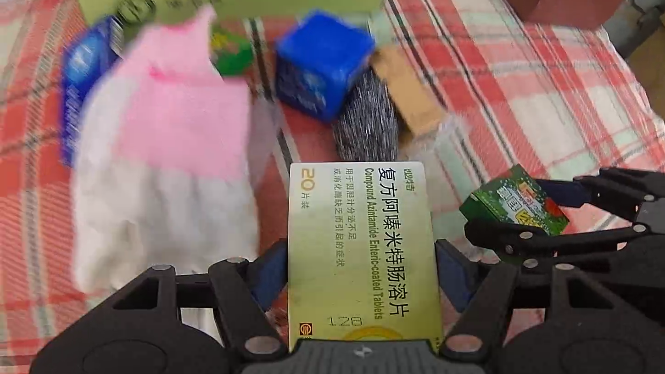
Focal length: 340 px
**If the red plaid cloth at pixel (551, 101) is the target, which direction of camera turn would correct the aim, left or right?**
right

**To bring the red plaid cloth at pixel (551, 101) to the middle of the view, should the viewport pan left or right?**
right

